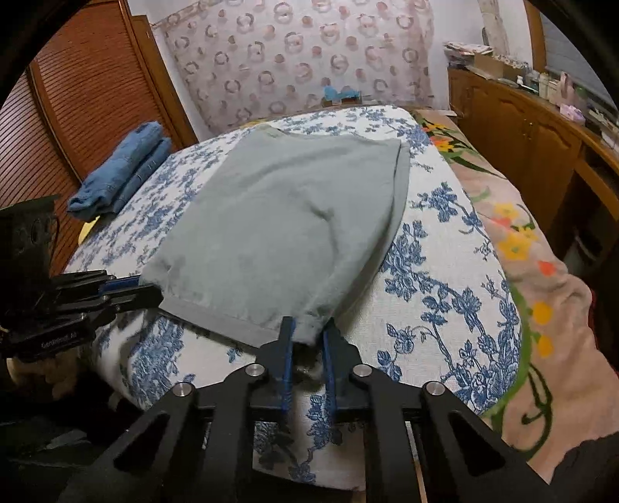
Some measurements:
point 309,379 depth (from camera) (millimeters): 107
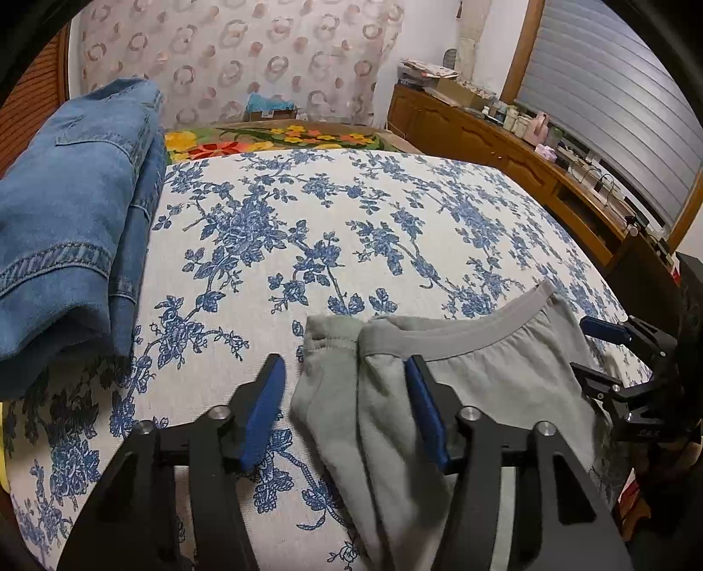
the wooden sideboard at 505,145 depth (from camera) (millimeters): 1077
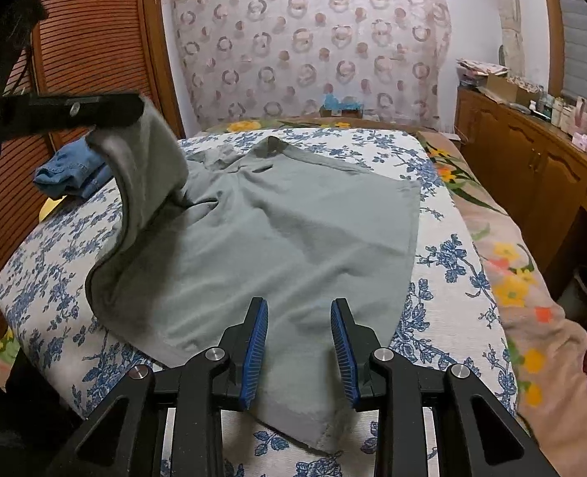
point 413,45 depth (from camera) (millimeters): 1461
